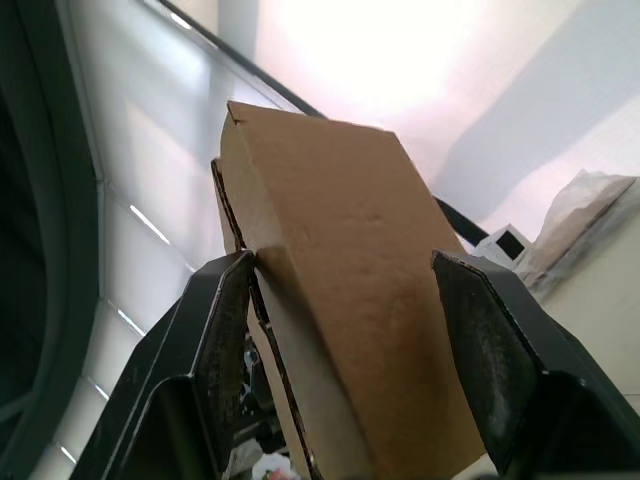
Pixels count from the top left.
From where this photo was taken, how far away is the brown panel located at (350,300)? Round it. Spell it out.
nine centimetres

What's the z-distance of the surface at (437,385) from the camera? Round it. Spell it out.
nine centimetres

What depth would a depth sensor at the camera report for the surface at (436,317)? Round it. Spell it out.
ten centimetres

